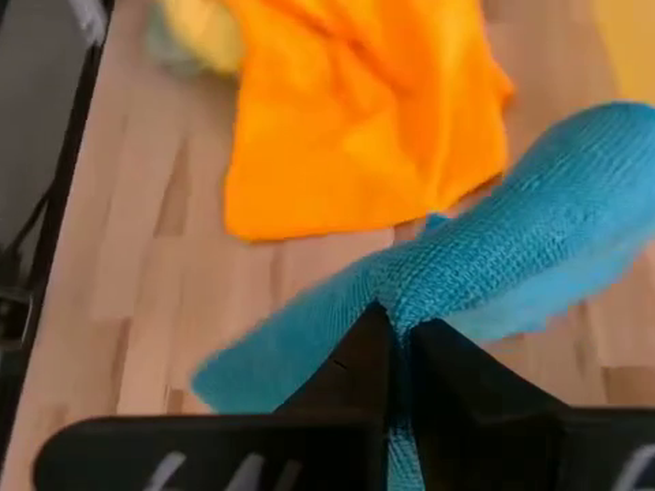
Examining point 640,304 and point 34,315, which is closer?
point 640,304

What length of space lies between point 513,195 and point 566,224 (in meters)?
0.015

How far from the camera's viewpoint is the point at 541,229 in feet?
0.351

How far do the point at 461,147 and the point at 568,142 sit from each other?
22.5 cm

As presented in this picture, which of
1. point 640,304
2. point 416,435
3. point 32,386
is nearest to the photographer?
point 416,435

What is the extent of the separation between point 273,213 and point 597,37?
0.992ft

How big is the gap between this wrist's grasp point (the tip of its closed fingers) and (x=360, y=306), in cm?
1.1

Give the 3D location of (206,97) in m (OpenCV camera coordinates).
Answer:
(-0.116, -0.143, 0.437)

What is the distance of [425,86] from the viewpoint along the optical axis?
1.141 ft

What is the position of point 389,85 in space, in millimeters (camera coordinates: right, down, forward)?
(52, -133, 366)

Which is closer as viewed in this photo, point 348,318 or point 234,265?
point 348,318

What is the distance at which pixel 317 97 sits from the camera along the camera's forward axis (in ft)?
1.267

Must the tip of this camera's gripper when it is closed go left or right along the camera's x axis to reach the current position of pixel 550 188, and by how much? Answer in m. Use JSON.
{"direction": "right", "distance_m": 0.040}

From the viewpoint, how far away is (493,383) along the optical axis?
0.210ft

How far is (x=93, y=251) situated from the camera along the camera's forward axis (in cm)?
41.2

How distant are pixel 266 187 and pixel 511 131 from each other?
203 millimetres

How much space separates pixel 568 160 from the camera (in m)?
0.113

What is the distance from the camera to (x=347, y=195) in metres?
0.348

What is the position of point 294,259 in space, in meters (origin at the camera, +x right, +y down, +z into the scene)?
(-0.026, 0.011, 0.356)

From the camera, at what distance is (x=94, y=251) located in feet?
1.351

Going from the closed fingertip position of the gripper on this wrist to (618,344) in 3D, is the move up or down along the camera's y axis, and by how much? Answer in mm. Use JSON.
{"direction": "down", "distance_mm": 45}

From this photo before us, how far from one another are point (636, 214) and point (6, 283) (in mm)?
448

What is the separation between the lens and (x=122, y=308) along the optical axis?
384 mm

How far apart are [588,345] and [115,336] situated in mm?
360

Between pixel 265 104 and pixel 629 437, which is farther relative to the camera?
pixel 265 104

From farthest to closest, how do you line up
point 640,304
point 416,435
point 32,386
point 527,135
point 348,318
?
point 32,386 > point 527,135 > point 640,304 > point 348,318 > point 416,435

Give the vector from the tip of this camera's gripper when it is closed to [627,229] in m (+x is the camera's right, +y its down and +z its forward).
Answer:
(0.062, -0.023, 0.005)
